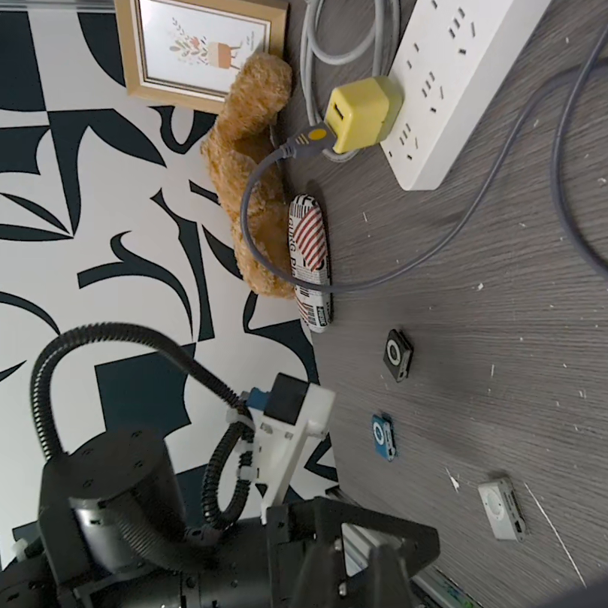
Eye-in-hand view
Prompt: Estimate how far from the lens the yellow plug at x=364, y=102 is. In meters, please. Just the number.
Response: 0.333

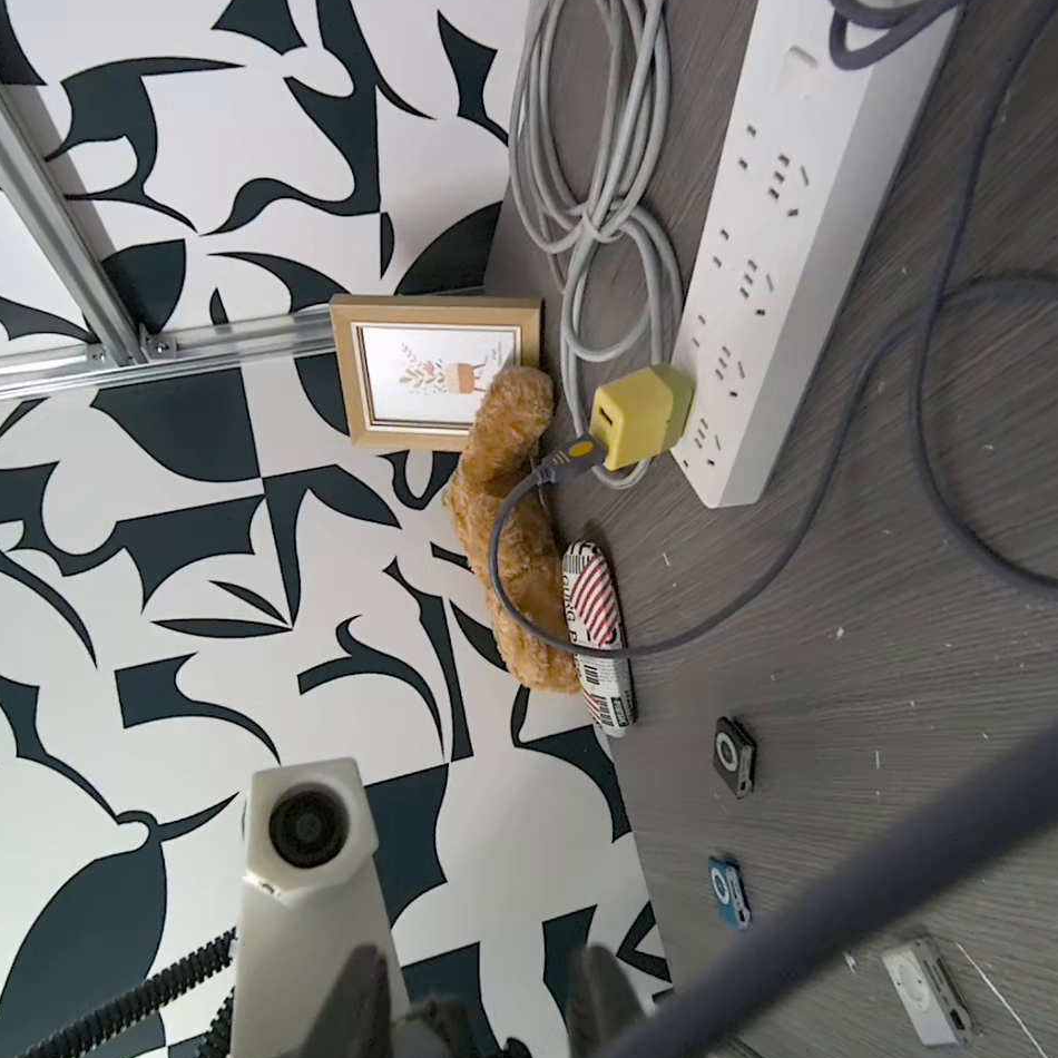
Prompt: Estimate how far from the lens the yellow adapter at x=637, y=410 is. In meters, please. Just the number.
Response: 0.377

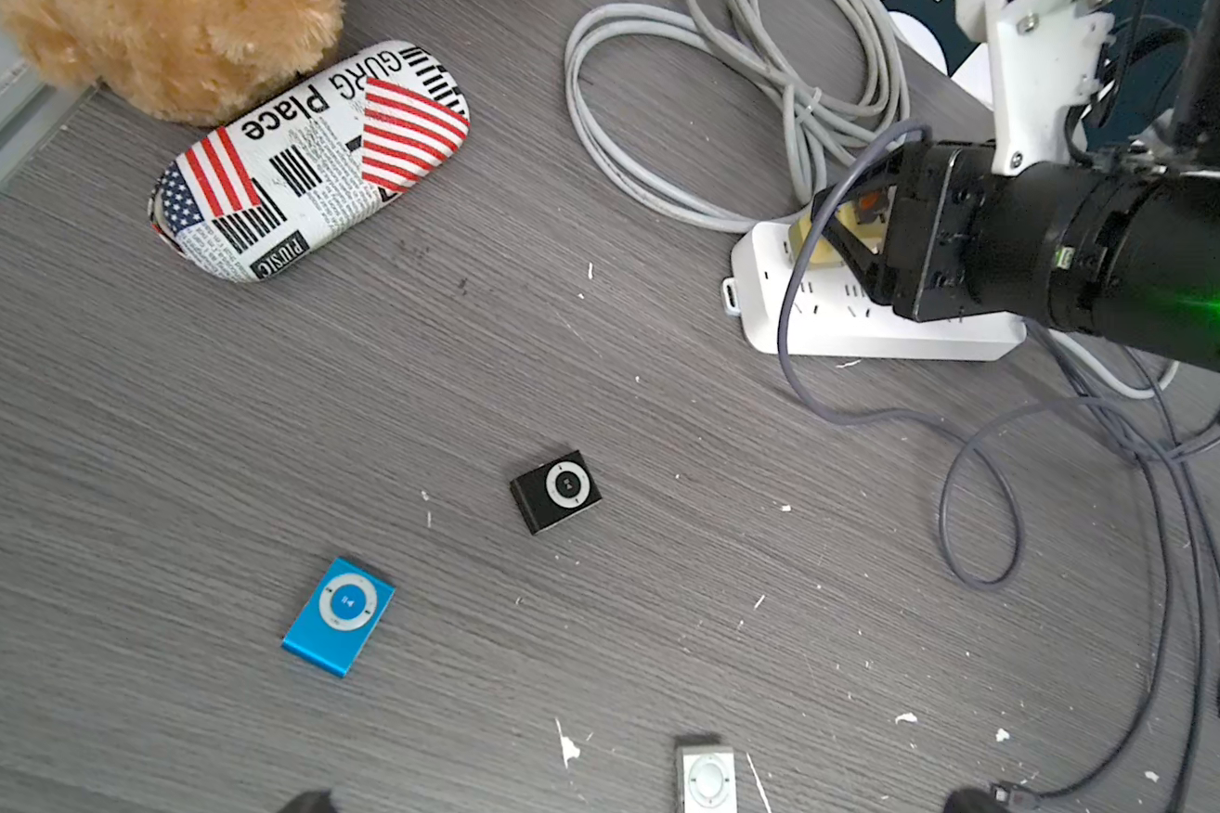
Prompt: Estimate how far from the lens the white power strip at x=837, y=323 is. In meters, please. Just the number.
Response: 0.385

